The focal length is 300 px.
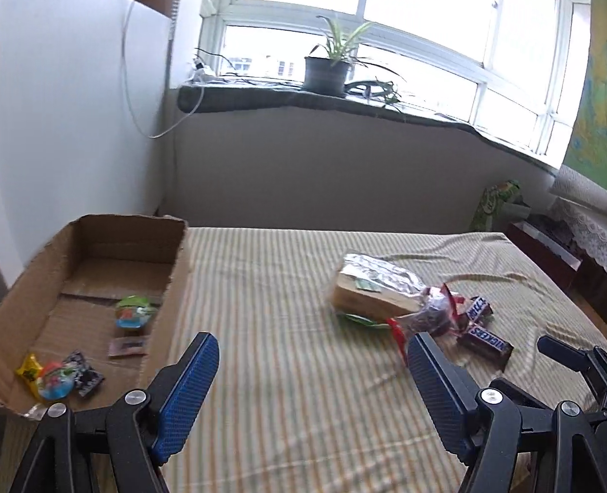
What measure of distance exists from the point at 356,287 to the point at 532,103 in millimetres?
2272

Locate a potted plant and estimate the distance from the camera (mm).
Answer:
(329,69), 757 mm

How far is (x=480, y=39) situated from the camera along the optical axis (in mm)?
1304

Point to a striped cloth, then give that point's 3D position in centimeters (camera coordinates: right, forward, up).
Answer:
(300, 420), at (-0.3, 20.8, -13.6)

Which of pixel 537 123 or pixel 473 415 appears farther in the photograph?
pixel 537 123

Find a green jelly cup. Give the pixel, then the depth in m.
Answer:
(134, 311), 0.250 m

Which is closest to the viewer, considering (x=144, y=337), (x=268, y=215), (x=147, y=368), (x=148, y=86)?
(x=147, y=368)

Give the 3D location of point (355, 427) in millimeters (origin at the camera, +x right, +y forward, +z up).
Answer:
(41, 206, -145)

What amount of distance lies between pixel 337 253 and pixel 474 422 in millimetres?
368

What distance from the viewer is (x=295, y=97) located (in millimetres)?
728

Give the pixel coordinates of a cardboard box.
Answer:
(175, 283)

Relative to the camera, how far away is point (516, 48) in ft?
4.247

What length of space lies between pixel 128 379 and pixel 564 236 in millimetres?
1447

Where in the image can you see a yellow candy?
(29, 371)

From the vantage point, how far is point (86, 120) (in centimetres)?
31.6

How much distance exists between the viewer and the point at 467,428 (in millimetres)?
61

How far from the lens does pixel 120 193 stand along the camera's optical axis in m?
0.490

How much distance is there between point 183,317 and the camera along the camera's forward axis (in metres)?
0.283

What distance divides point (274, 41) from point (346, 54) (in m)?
0.715

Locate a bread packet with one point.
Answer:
[375, 288]

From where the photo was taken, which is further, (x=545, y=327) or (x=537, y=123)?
(x=537, y=123)

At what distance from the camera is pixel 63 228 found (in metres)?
0.271

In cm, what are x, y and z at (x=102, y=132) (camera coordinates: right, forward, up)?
(-32.2, 37.6, 18.3)
